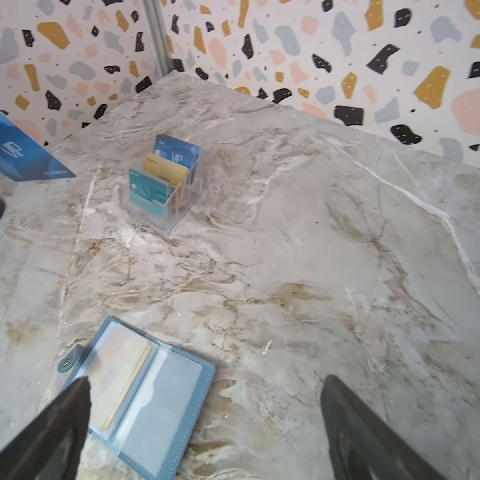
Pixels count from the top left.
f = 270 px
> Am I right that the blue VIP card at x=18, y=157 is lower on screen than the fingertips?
no
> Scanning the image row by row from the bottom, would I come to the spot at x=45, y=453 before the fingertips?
yes
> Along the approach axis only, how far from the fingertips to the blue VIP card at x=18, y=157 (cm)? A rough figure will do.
around 13 centimeters
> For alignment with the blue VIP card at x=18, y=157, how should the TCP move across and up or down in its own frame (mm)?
133 millimeters left, 51 millimeters up
